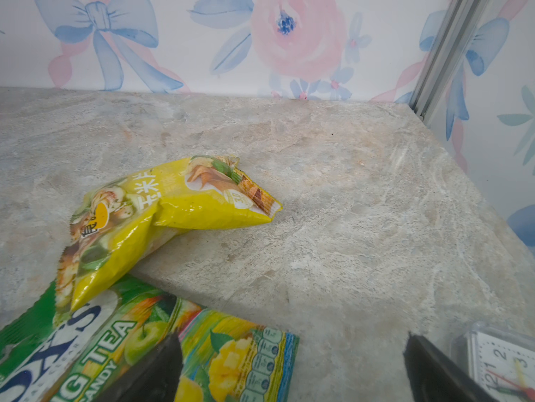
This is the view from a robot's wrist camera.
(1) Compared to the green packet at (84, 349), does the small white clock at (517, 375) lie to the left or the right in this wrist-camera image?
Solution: right
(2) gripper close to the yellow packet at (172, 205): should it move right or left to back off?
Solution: right
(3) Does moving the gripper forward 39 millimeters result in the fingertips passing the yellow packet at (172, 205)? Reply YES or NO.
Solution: NO
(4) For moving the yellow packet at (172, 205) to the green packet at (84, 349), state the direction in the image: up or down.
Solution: down
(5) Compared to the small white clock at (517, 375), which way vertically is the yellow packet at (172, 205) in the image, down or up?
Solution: up
